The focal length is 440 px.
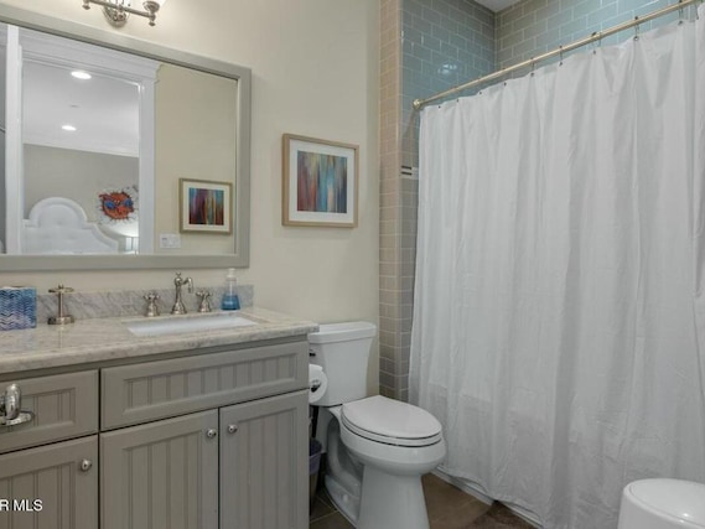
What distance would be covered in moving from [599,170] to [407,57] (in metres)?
1.28

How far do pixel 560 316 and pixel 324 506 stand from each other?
1368 millimetres

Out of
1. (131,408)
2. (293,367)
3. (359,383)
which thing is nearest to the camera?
(131,408)

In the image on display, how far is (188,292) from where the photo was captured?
1.88m

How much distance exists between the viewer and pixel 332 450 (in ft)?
7.11

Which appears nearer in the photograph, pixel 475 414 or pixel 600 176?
pixel 600 176

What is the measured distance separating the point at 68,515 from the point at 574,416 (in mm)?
1709

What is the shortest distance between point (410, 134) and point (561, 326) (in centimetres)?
129

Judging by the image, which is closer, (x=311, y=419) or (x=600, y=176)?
(x=600, y=176)

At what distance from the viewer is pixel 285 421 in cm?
150

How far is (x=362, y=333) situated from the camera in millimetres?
2125

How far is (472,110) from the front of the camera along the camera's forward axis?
214 centimetres

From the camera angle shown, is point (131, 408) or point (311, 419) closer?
point (131, 408)

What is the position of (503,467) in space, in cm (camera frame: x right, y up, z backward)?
(68, -92, -200)

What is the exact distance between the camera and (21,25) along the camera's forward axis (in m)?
1.55

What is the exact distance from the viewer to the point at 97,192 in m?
1.69

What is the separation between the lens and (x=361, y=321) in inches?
96.8

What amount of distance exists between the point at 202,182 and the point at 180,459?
44.5 inches

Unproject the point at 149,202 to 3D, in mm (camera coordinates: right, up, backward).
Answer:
(-833, 254, -1806)

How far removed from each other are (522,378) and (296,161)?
1449 millimetres

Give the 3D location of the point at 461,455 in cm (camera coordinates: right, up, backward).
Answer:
(54, -94, -218)

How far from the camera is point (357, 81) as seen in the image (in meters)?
2.41

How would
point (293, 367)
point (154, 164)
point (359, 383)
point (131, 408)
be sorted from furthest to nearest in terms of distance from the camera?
point (359, 383), point (154, 164), point (293, 367), point (131, 408)
